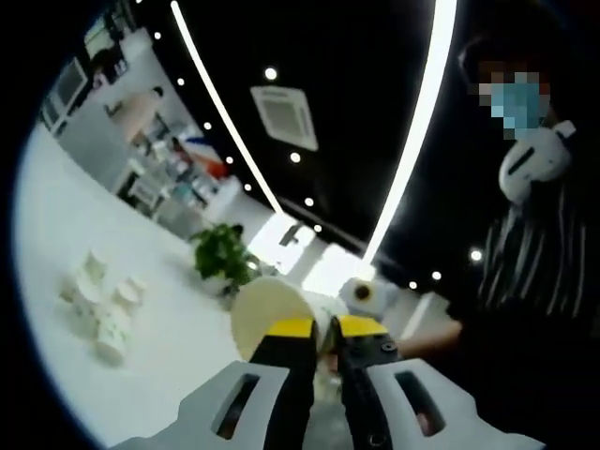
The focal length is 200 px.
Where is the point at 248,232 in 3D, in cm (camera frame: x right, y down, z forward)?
(-232.4, 3.1, 609.8)

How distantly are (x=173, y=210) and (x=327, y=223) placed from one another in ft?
12.691

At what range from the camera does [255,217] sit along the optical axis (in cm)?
637.4

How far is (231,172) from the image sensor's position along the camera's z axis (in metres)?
5.916

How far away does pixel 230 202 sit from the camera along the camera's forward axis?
21.054ft

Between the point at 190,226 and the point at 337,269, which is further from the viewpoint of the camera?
the point at 337,269

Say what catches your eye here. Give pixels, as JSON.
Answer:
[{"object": "smooth white table", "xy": [57, 224]}]

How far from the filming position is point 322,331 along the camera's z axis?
0.332ft

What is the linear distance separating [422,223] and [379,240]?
1.030m

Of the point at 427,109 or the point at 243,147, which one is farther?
the point at 243,147

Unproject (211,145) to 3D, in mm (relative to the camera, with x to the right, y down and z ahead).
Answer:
(-3197, -2472, 4769)

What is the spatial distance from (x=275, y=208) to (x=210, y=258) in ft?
19.185

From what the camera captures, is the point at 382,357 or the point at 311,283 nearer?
the point at 382,357

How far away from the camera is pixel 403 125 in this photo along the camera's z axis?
1.868 m

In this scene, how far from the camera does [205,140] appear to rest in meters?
4.498

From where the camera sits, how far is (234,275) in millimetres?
790

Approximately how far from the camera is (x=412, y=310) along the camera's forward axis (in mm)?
4947

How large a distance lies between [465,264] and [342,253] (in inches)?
140.43
